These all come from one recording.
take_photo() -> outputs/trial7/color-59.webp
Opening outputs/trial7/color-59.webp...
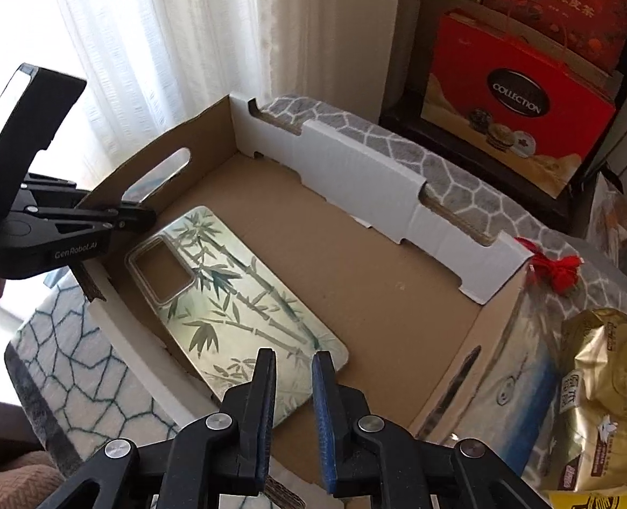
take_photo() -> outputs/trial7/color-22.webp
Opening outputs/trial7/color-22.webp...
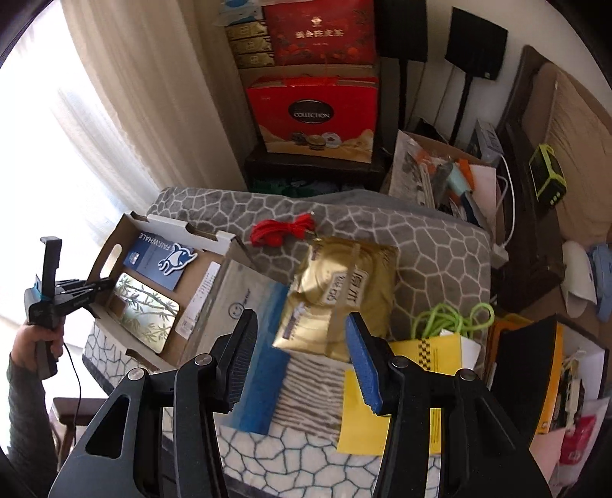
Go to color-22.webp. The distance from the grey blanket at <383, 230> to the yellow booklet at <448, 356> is 7 inches.
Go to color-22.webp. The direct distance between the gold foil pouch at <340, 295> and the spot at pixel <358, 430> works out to 6 inches.
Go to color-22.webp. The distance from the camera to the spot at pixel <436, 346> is 8 inches.
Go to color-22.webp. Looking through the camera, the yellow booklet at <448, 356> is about 7 inches away.
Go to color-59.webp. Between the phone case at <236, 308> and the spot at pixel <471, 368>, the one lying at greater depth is the phone case at <236, 308>.
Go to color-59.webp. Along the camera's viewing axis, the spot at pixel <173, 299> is 8 inches out.
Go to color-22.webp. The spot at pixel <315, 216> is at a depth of 13 inches.
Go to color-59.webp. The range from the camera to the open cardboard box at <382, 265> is 9 inches.
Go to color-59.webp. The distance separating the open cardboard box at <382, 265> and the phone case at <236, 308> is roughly 4 inches.
